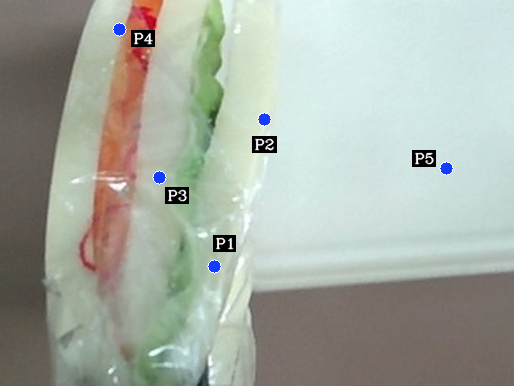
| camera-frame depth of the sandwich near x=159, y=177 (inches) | 5.3 |
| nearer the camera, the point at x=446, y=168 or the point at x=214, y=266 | point at x=214, y=266 |
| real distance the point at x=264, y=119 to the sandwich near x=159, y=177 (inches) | 1.1 |
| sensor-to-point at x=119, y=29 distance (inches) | 6.0 |
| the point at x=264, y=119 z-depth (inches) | 5.7 |
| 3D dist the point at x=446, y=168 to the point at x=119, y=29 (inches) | 9.3 |
